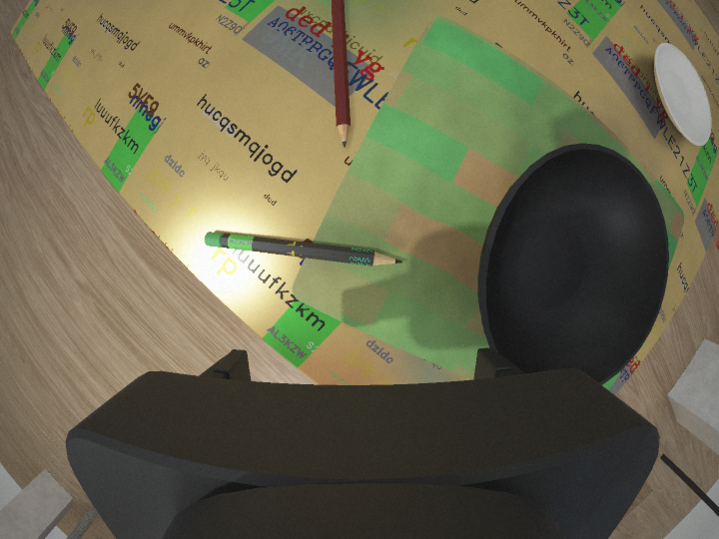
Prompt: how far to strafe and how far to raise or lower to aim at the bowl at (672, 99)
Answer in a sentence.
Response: For the TCP to aim directly at the bowl at (672, 99), the required in-plane correction is 27.0 centimetres right and 18.3 centimetres up.

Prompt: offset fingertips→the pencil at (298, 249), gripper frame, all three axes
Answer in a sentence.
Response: Relative to the gripper's fingertips, the pencil at (298, 249) is positioned 3.5 centimetres left, 4.4 centimetres up and 6.0 centimetres forward.

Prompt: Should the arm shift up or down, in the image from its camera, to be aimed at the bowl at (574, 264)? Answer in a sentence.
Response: To point straight at the bowl at (574, 264), the robot's hand shifts in its camera picture up.

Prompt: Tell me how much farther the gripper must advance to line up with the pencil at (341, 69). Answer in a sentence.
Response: In the gripper's forward direction, the gap from the tips to the pencil at (341, 69) measures 5.9 centimetres.

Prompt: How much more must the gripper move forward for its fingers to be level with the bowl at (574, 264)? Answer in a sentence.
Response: The gripper's remaining advance to be level with the bowl at (574, 264) is 6.2 centimetres.

